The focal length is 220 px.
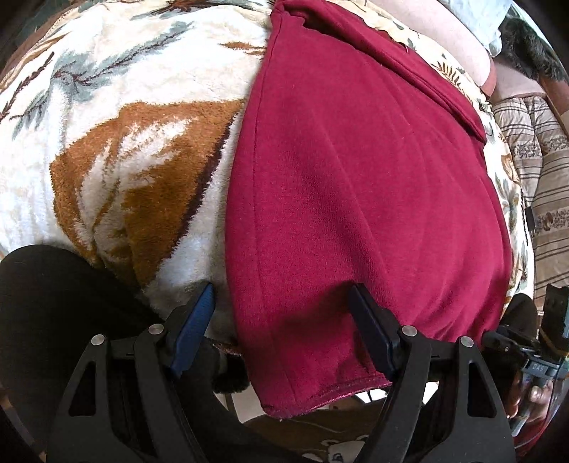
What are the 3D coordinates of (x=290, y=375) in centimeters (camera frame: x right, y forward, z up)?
(0.4, 9.1, -6.9)

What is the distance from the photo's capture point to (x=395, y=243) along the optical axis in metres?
0.130

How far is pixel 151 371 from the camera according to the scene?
0.049 meters

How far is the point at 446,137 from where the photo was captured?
189 millimetres

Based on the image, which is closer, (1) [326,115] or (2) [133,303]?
(2) [133,303]

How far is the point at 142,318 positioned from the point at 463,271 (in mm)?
254

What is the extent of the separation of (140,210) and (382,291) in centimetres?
13.7

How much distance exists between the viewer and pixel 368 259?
11.1cm

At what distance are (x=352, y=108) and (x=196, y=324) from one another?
6.82 inches

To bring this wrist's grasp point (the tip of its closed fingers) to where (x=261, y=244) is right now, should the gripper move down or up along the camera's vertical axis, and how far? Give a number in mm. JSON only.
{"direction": "up", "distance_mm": 29}

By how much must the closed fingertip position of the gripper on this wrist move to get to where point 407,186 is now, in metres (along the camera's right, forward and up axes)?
(0.094, 0.011, 0.070)

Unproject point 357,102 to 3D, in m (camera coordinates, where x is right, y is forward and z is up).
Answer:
(0.061, 0.147, 0.106)

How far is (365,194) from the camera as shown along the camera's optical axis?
0.130 m

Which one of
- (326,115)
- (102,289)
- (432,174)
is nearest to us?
(102,289)

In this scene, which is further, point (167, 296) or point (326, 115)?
point (326, 115)

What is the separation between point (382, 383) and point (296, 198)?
0.375 feet

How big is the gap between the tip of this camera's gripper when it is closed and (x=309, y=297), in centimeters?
3.0

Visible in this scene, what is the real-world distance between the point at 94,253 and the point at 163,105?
98mm

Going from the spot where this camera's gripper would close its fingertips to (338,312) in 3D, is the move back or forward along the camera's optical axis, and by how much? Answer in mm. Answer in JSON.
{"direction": "back", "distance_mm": 24}

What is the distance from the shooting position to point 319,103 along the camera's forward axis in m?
0.133

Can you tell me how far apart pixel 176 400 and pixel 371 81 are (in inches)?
10.16

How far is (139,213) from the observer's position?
96mm

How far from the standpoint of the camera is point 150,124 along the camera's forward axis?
99 millimetres

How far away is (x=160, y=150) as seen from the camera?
0.330 feet

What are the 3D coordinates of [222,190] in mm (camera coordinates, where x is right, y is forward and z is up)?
(-31, 113, 23)

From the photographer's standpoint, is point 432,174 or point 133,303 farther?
point 432,174

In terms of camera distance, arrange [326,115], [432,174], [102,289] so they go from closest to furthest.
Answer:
[102,289] → [326,115] → [432,174]
